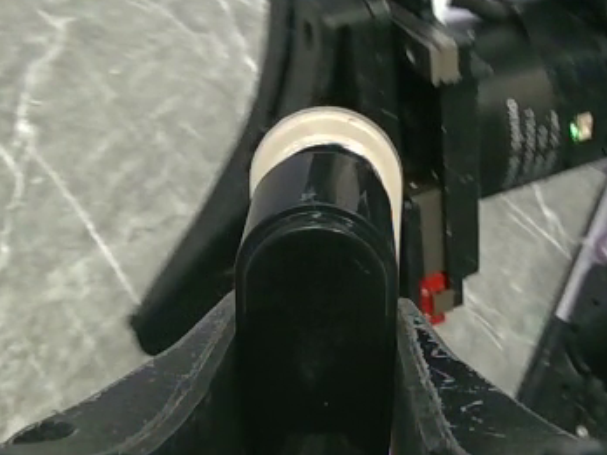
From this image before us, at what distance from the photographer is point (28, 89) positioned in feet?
1.897

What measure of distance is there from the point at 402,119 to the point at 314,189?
73 millimetres

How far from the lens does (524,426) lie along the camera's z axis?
78mm

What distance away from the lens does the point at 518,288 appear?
578 millimetres

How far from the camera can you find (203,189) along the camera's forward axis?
1.833 ft

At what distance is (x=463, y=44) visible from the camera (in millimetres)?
154

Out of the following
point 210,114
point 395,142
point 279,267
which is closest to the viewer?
point 279,267

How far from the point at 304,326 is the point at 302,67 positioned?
3.25 inches

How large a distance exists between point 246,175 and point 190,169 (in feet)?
1.246

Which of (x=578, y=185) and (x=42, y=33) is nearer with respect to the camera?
(x=42, y=33)

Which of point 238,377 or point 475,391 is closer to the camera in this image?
point 475,391

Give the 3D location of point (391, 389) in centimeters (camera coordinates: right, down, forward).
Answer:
(1.6, 3.0, 12.4)

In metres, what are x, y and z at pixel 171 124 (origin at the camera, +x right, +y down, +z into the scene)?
(-0.112, -0.088, 0.595)

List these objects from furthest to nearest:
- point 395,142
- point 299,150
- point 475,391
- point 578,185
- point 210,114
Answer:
point 578,185, point 210,114, point 395,142, point 299,150, point 475,391

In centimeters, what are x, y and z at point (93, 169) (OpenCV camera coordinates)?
(-16.2, -4.5, 54.4)

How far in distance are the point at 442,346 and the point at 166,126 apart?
0.511 meters

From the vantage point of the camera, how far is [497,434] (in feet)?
0.247

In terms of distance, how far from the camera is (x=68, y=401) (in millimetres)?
428

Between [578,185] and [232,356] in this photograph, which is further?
[578,185]

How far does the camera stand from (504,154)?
18.9 cm

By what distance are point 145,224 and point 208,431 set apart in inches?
17.36

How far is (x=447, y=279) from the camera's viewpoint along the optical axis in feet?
0.655

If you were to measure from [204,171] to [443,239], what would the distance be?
40.1 centimetres
